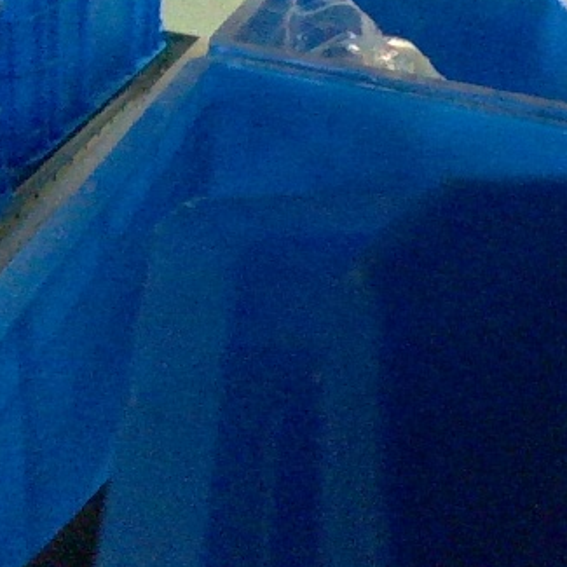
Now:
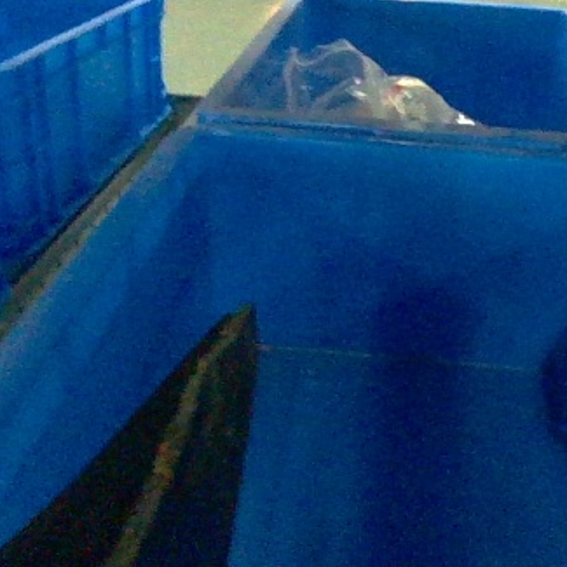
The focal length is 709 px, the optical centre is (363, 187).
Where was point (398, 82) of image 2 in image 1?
[389, 42]
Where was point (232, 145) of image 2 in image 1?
[242, 77]
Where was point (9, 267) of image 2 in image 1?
[13, 173]
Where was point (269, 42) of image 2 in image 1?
out of view
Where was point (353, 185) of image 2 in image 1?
[348, 125]
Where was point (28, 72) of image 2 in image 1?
out of view
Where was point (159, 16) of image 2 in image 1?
out of view
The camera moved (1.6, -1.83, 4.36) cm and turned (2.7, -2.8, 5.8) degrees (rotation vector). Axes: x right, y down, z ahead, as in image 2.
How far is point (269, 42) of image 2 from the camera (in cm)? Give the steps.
Same point in image 1: out of view, so can't triangulate
Depth ≈ 63.7 cm
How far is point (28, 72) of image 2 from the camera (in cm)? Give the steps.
Same point in image 1: out of view, so can't triangulate
Depth ≈ 55.4 cm
